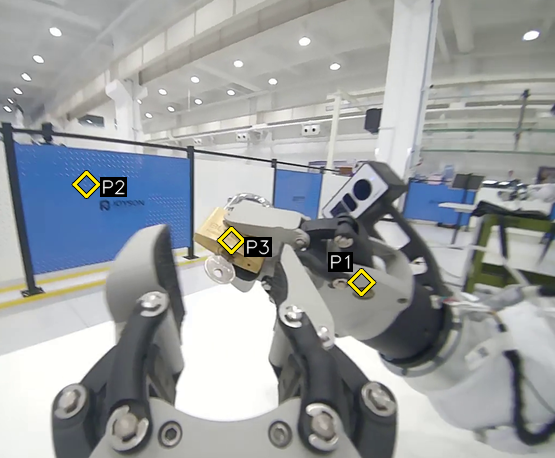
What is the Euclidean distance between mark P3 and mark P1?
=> 0.08 metres
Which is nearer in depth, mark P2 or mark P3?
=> mark P3
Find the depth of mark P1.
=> 0.16 metres
